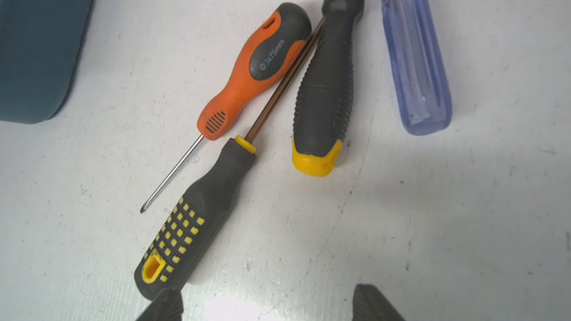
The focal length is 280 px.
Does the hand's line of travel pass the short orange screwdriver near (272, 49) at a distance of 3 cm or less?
No
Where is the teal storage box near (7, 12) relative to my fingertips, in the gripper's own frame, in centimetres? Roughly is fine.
Move 18 cm left, 7 cm up and 15 cm forward.
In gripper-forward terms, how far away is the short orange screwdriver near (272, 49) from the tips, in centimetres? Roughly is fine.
Still 9 cm.
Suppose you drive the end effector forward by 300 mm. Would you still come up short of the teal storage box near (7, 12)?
No
